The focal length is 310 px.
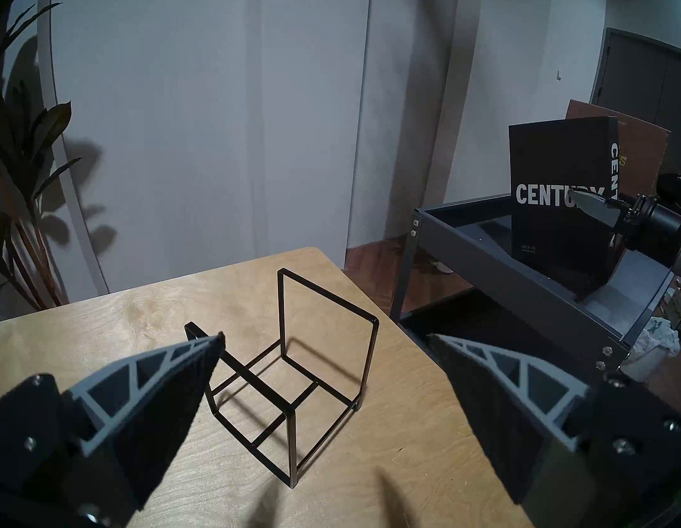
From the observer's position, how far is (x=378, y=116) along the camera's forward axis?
173.5 centimetres

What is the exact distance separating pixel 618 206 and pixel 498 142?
2170 mm

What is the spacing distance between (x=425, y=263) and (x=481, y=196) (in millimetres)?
776

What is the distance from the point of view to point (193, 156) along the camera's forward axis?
132.6 cm

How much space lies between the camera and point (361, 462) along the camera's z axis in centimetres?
29.4

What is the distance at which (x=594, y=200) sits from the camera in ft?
1.03

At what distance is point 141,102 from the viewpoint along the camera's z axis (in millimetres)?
1104

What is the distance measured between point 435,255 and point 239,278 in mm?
331

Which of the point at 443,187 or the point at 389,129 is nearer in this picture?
the point at 389,129

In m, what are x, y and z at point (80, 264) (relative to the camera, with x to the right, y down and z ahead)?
(-1.061, 0.010, 1.110)

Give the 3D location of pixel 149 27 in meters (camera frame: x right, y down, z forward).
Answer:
(-0.740, -0.913, 0.973)

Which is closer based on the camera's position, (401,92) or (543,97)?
(401,92)

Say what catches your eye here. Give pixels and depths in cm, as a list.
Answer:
- rack (291,445): 21.6 cm

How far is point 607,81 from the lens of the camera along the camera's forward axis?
2.86m

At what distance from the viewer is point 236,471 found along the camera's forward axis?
27.3 cm

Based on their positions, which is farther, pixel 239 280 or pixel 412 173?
pixel 412 173

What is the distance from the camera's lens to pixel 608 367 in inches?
11.37

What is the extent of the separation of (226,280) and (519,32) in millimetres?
2405
